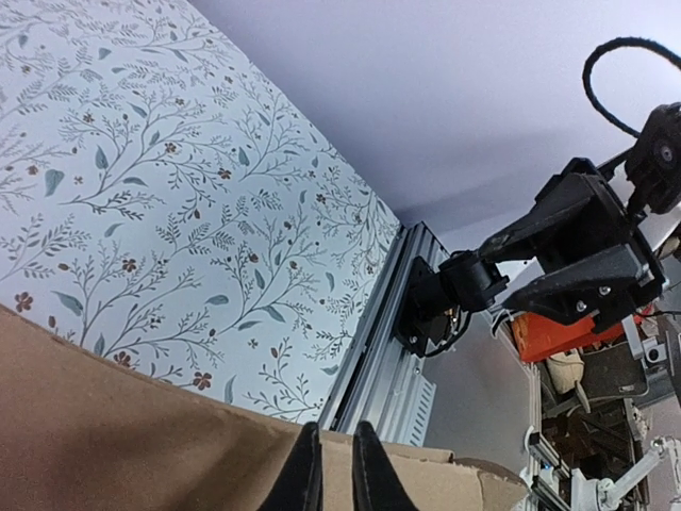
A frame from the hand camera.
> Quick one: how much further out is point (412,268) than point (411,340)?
Around 11.0 cm.
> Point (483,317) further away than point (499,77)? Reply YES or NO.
YES.
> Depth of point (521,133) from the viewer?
Around 58.2 cm.
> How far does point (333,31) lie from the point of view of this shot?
Around 58.4 cm.
